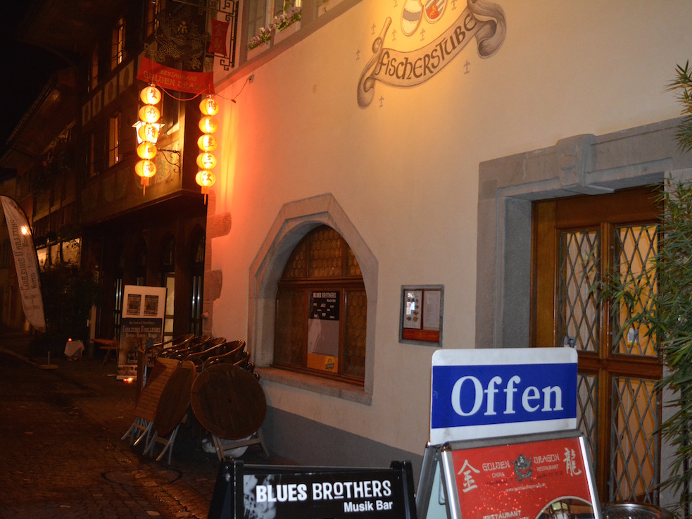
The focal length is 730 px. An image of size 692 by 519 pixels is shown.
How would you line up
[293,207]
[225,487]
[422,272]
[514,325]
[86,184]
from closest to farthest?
[225,487] < [514,325] < [422,272] < [293,207] < [86,184]

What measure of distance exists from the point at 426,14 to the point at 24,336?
87.6 feet

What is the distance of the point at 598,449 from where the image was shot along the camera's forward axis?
4.93 meters

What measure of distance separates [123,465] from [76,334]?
13.1 metres

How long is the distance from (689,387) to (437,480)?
1.12 m

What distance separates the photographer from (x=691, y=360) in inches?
116

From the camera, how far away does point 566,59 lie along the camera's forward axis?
5.04m

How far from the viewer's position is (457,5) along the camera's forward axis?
6.15m

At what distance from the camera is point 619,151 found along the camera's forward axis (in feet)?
14.9

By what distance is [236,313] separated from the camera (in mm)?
9856

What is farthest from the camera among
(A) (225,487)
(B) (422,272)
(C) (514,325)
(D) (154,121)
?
(D) (154,121)

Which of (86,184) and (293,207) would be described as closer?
(293,207)

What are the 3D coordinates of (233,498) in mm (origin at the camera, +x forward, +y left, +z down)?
(2871, 444, 941)

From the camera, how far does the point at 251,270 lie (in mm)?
9477

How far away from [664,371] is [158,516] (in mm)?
4052

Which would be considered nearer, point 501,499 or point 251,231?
point 501,499

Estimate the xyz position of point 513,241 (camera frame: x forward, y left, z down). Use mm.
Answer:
(5472, -1269, -133)

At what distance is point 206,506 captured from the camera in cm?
632

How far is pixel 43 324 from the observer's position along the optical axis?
1524cm

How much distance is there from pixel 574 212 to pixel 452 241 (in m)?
1.13

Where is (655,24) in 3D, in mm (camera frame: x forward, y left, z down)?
(4410, -1894, -1436)

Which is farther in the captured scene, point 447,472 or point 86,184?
point 86,184

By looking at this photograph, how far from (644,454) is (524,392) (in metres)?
1.85
